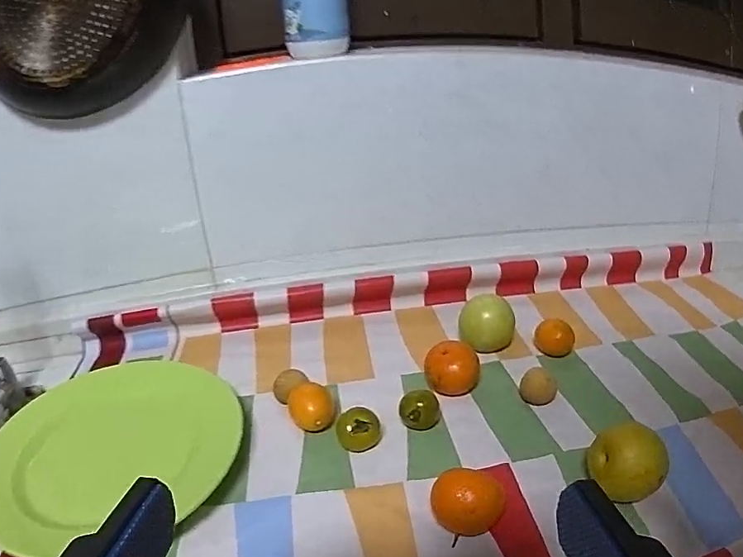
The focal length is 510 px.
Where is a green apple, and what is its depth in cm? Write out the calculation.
Location: (488, 316)
Opposite edges: (486, 294), (486, 351)
Apparent size = 351 - 294 = 57 px
True size ~ 4.8 cm
Depth = focal length * true size / apparent size = 510 * 4.8 / 57 = 42.9 cm
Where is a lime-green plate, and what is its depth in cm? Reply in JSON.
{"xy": [47, 481], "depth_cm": 31.0}
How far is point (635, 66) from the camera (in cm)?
42.0
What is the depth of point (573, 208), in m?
0.50
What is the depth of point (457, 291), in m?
0.50
